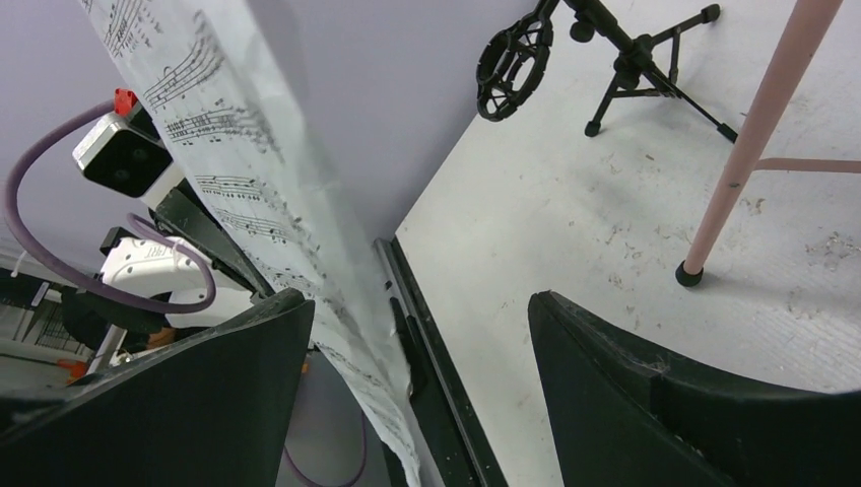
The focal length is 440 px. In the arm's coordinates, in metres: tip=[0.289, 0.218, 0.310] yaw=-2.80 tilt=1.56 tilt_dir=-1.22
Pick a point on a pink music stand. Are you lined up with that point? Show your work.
Pink music stand: pixel (799, 35)
Where the gripper would land, going straight down: (765, 445)
Offset right in the picture ≈ 0.131 m
Offset up in the picture ≈ 0.089 m
Picture right, in the arm's axes = (cos(yaw), sin(yaw)) = (cos(-2.80), sin(-2.80)) = (-0.942, -0.335)
Picture up, in the arm's axes = (-sin(yaw), cos(yaw)) = (0.335, -0.942)
Move = offset right × picture right + offset up × picture up = 0.131 × (-0.942, -0.335) + 0.089 × (0.335, -0.942) = (-0.094, -0.128) m
Target = tip + move = (0.289, 0.218) + (-0.094, -0.128) = (0.195, 0.090) m
Length of the move = √((-0.094)² + (-0.128)²) = 0.159 m
Lined up (within 0.02 m)? 0.159 ≥ 0.02, so no
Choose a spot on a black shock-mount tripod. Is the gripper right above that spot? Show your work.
Black shock-mount tripod: pixel (518, 46)
Where the gripper would land, going straight down: (765, 445)
Offset right in the picture ≈ 0.003 m
Offset up in the picture ≈ 0.304 m
Picture right, in the arm's axes = (cos(yaw), sin(yaw)) = (cos(-2.80), sin(-2.80)) = (-0.942, -0.335)
Picture up, in the arm's axes = (-sin(yaw), cos(yaw)) = (0.335, -0.942)
Move = offset right × picture right + offset up × picture up = 0.003 × (-0.942, -0.335) + 0.304 × (0.335, -0.942) = (0.099, -0.287) m
Target = tip + move = (0.289, 0.218) + (0.099, -0.287) = (0.388, -0.069) m
Length of the move = √(0.099² + (-0.287)²) = 0.304 m
Lined up (within 0.02 m)? 0.304 ≥ 0.02, so no
